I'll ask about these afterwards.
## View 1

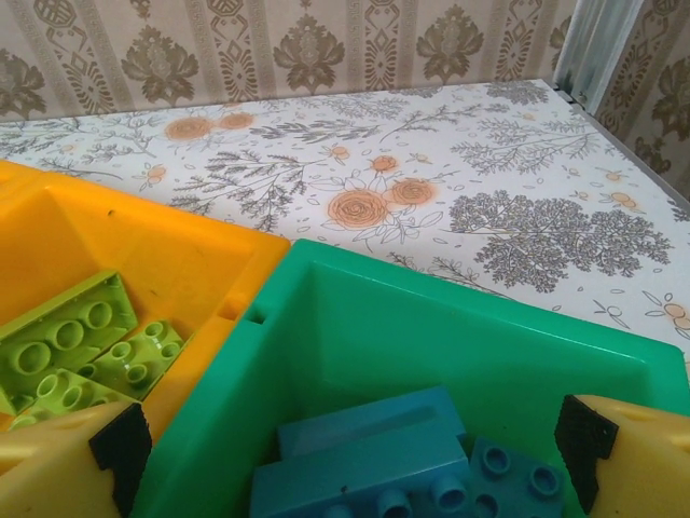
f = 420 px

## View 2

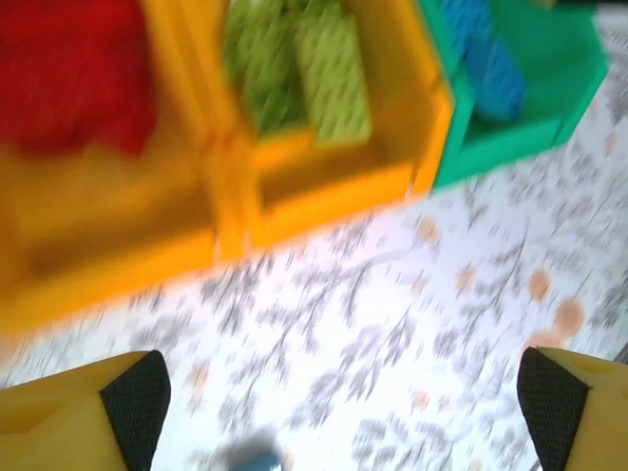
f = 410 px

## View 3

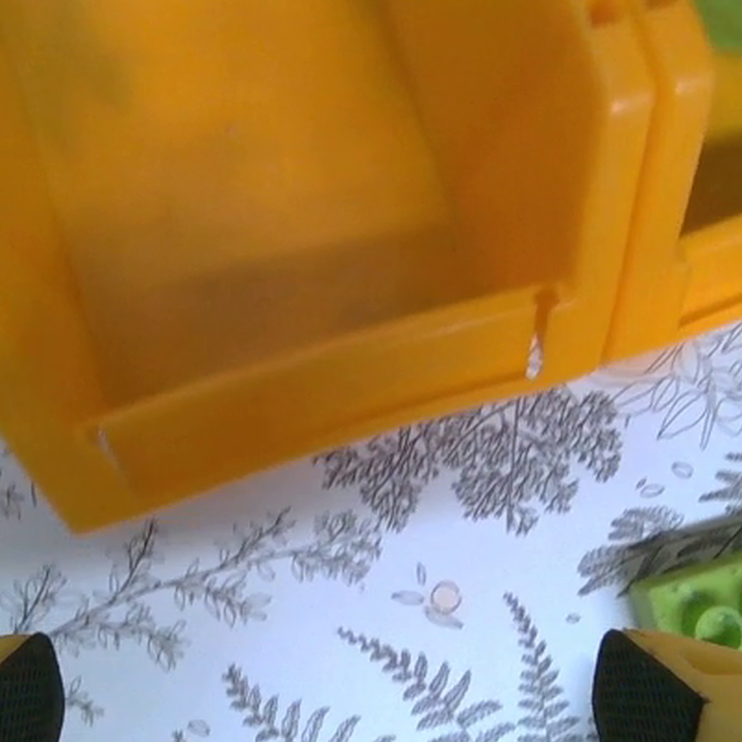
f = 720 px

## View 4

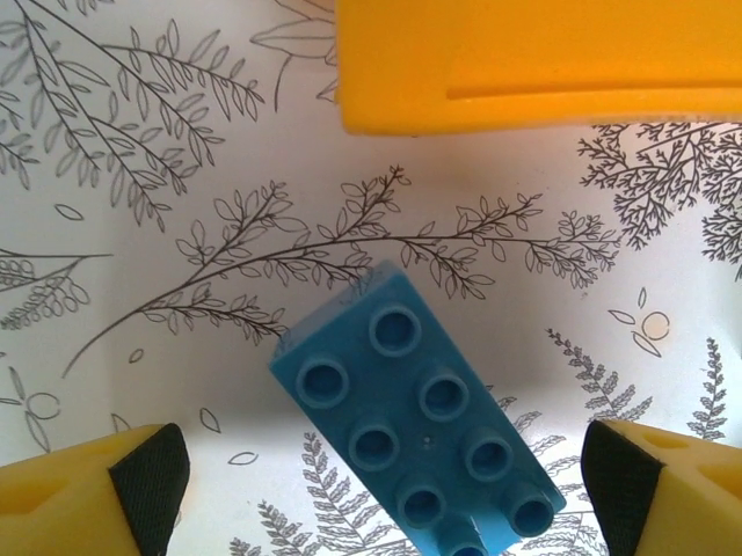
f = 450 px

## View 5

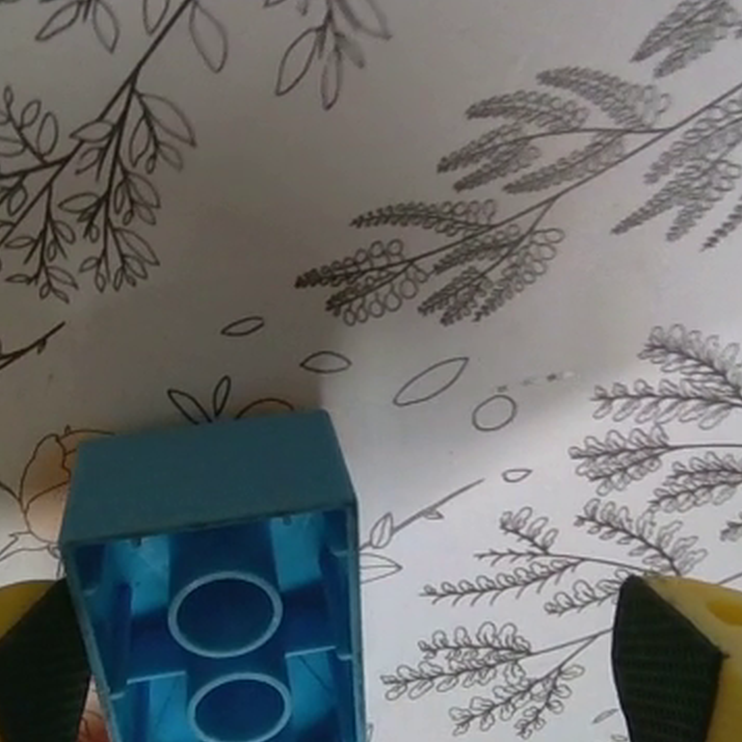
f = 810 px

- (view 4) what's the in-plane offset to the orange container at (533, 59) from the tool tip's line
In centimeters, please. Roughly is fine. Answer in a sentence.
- The gripper is lined up with the orange container at (533, 59) once it moves 2 cm to the right and 7 cm up.
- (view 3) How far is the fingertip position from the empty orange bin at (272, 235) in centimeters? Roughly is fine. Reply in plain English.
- Distance from the fingertips to the empty orange bin at (272, 235): 12 cm.
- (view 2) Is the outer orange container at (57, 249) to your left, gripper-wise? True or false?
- True
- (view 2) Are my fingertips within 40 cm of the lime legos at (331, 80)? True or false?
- True
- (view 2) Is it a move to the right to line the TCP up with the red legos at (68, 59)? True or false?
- False
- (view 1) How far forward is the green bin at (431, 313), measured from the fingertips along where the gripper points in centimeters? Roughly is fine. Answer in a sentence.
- Along the gripper's pointing direction, the green bin at (431, 313) lies ahead of the fingertips by 4 cm.
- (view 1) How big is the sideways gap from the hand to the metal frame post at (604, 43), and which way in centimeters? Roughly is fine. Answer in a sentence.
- The left-right offset of the metal frame post at (604, 43) with respect to the end effector is 24 cm to the right.
